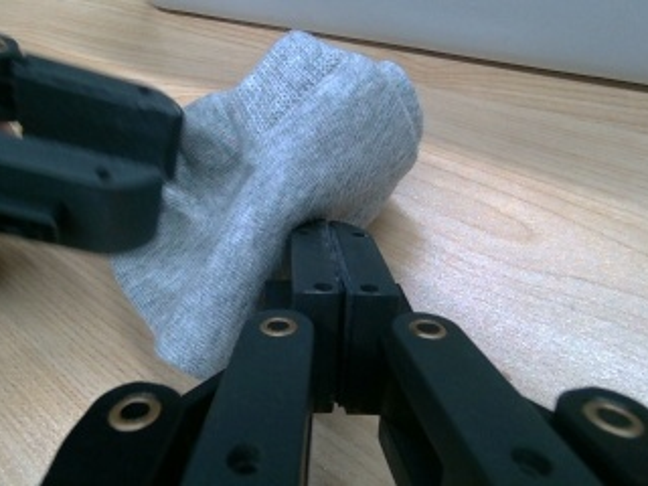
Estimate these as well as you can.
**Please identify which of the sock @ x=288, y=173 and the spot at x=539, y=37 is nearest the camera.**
sock @ x=288, y=173

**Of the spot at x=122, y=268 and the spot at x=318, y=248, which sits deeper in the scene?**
spot at x=122, y=268

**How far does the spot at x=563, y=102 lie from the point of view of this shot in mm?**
148

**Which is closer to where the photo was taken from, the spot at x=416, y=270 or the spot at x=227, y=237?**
spot at x=227, y=237

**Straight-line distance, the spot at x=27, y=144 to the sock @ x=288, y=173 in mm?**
54

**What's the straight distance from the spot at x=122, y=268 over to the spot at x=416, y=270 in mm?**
78

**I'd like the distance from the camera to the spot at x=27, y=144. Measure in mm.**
85

